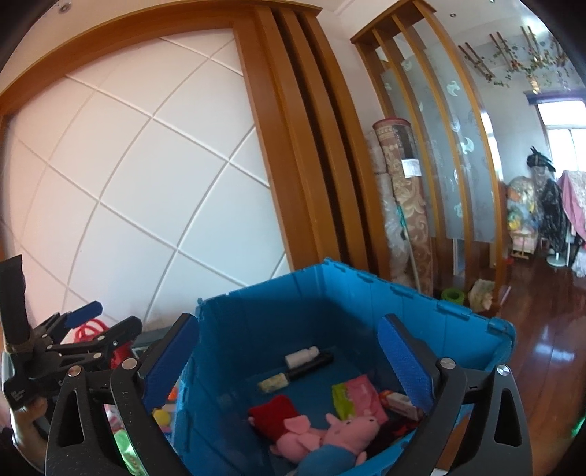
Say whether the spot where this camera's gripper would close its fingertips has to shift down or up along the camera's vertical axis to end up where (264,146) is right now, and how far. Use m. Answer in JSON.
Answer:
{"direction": "up", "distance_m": 0.438}

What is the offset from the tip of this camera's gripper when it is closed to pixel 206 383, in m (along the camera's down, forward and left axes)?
(0.189, 0.184, 0.139)

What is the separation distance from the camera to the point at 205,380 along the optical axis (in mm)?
314

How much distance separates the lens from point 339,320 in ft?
2.07

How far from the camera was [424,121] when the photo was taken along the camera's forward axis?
101.9 cm

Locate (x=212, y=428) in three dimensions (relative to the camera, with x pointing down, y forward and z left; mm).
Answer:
(241, 218, 102)

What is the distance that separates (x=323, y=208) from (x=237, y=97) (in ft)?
2.12

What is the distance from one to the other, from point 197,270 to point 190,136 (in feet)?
1.87

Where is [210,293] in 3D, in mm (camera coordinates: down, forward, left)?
(186, 895, 329)

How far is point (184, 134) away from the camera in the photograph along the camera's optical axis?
78.3cm

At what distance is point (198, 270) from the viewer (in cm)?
87.0

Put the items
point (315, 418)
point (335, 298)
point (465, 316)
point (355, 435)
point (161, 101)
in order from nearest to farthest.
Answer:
point (465, 316) < point (355, 435) < point (315, 418) < point (335, 298) < point (161, 101)

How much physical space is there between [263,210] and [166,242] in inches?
16.99

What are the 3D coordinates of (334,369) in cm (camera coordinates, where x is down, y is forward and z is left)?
(35.2, 58.4, -13.5)

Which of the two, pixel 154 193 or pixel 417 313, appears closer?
pixel 417 313

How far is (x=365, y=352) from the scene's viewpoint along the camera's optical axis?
0.51 m

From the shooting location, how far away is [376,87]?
1.14 m

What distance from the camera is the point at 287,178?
85.8 cm

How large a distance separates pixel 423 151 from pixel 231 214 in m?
1.12

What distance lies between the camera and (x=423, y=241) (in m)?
1.05

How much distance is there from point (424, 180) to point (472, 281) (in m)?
0.68

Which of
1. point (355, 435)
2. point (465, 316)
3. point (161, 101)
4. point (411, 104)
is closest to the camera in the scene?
point (465, 316)

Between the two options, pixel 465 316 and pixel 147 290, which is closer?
pixel 465 316

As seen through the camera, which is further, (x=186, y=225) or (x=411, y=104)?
(x=411, y=104)

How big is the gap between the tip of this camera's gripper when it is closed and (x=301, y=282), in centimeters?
53.8

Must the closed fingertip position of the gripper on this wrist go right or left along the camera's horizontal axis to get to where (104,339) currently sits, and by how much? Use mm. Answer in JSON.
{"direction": "left", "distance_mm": 147}

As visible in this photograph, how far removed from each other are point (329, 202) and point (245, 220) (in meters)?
0.35
